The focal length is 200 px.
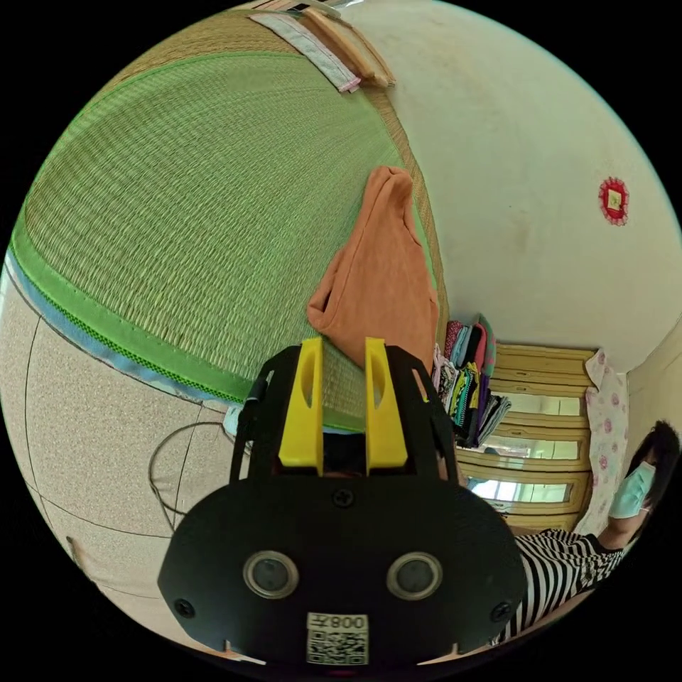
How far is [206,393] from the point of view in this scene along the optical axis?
5.20 inches

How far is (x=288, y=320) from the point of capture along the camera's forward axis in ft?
0.659

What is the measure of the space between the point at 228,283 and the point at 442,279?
1.437 m

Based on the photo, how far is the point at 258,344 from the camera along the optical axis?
0.167m

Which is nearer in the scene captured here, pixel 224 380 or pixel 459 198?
pixel 224 380

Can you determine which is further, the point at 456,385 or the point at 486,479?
the point at 486,479

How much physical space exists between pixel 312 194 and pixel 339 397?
0.282 meters

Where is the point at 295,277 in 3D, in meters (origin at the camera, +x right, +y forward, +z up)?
(-0.052, 0.203, 0.074)

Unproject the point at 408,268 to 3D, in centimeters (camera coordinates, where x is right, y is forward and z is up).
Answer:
(15.3, 43.8, 18.7)

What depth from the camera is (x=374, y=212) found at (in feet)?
0.915

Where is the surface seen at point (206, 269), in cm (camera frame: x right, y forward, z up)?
(-10.3, 12.3, 5.8)

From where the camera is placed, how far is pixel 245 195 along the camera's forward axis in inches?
5.49

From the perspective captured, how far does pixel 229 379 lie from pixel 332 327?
125 mm

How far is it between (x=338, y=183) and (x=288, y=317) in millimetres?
240

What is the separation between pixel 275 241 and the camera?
0.175 metres

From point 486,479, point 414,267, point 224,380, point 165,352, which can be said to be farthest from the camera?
point 486,479

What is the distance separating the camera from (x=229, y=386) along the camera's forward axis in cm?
14.3

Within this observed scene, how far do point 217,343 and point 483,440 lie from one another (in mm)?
1673

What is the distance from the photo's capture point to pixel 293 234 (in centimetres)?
19.4

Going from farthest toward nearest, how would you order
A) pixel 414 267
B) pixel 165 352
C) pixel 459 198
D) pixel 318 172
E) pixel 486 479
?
pixel 486 479 > pixel 459 198 > pixel 414 267 > pixel 318 172 > pixel 165 352

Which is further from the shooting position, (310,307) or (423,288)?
(423,288)

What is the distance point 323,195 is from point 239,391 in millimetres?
266

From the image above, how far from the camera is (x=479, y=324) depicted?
1491 millimetres
